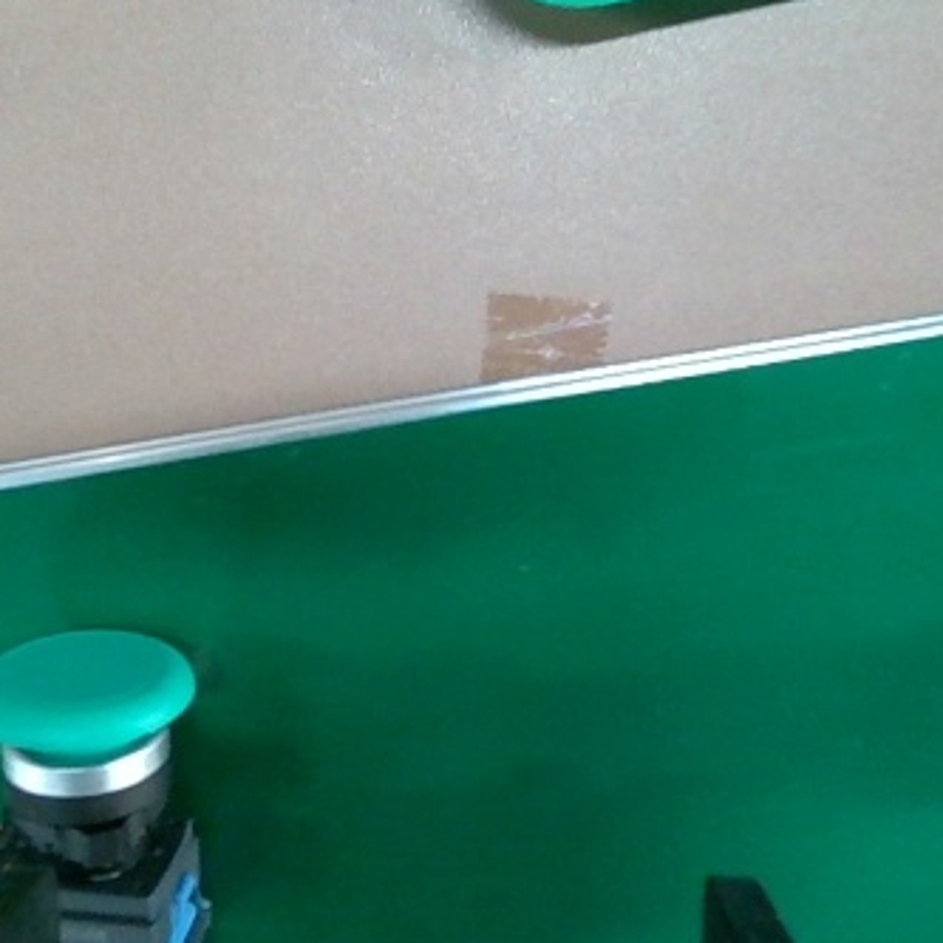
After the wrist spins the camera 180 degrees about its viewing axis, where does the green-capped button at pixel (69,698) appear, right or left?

Right

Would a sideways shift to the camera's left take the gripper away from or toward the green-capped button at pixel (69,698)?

Toward

